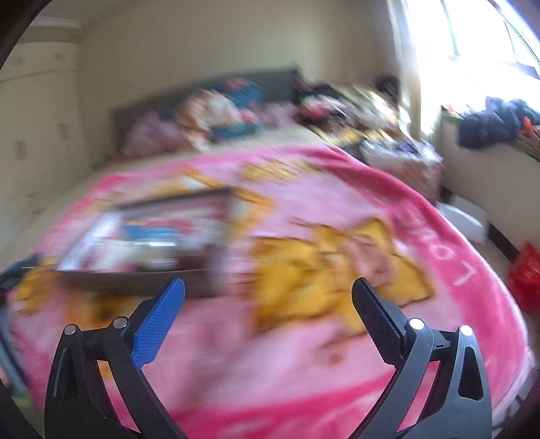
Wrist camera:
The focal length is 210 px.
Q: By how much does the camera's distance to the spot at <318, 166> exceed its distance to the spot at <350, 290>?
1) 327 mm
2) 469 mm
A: 1)
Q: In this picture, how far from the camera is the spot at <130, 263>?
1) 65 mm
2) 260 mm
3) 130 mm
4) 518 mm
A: 2)
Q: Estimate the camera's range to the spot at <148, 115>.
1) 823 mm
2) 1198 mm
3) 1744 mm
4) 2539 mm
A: 3)
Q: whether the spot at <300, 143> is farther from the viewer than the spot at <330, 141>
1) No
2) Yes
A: 1)
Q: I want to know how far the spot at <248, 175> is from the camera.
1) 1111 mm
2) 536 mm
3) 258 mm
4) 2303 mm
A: 2)
